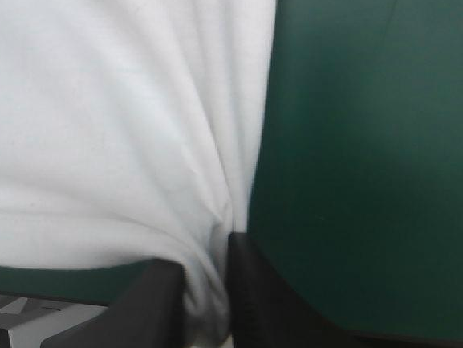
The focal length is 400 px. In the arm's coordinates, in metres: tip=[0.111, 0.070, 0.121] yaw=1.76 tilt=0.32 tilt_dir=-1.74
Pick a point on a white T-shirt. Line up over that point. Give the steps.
White T-shirt: pixel (166, 76)
Going straight down, the gripper lands at: (240, 209)
Gap right in the picture ≈ -0.028 m
Gap up in the picture ≈ 0.053 m
Picture right, in the arm's axes = (cos(yaw), sin(yaw)) = (cos(1.76), sin(1.76)) = (-0.188, 0.982)
Picture up, in the arm's axes = (-sin(yaw), cos(yaw)) = (-0.982, -0.188)
Move = gap right × picture right + gap up × picture up = -0.028 × (-0.188, 0.982) + 0.053 × (-0.982, -0.188) = (-0.047, -0.037) m
Target = tip + move = (0.111, 0.070) + (-0.047, -0.037) = (0.064, 0.033) m
Length of the move = √((-0.047)² + (-0.037)²) = 0.060 m
Lined up to begin with (within 0.02 m)? 0.060 ≥ 0.02, so no
